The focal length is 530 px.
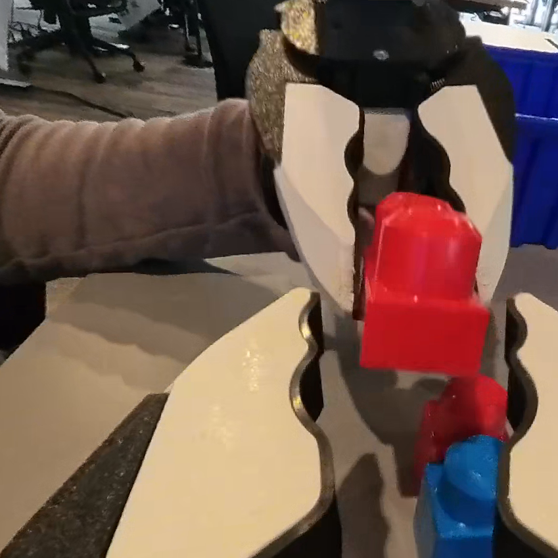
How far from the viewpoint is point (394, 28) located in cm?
21.4

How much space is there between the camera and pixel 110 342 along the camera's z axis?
12.13 inches

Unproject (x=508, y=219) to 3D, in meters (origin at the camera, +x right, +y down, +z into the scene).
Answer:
(0.077, -0.020, 0.166)

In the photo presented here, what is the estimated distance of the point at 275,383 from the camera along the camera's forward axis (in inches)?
3.77

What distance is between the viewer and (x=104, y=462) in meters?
0.09

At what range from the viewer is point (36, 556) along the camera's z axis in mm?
72

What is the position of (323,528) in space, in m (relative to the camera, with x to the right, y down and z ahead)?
(0.006, 0.033, 0.068)

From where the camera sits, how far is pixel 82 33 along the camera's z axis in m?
3.80

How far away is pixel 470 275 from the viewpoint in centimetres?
12.9

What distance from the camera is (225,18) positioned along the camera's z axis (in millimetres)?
1119

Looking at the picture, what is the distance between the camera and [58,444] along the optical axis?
0.25 metres
